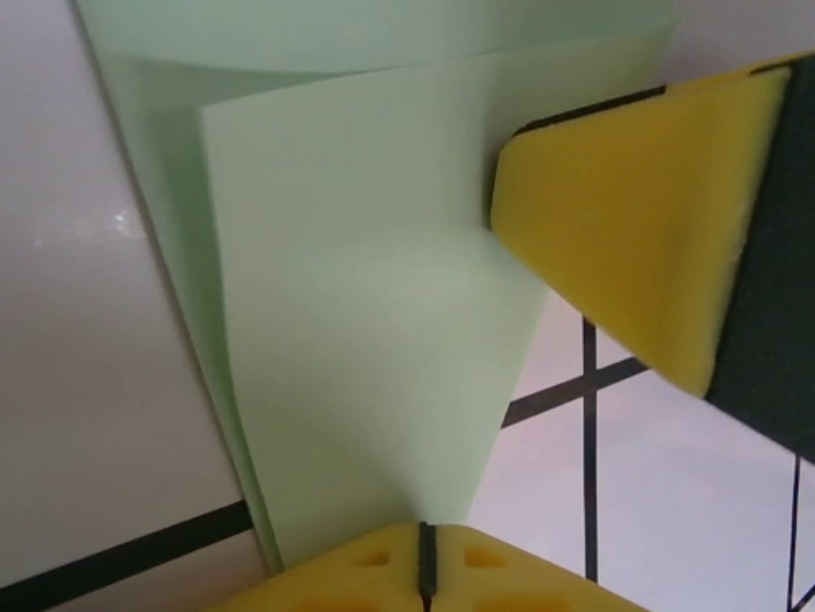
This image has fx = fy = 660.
Measured left/right from the fingertips, the mint-green paper sheet at (359, 315) sits 1 cm to the left.
The mint-green paper sheet at (359, 315) is at a depth of 9 cm.
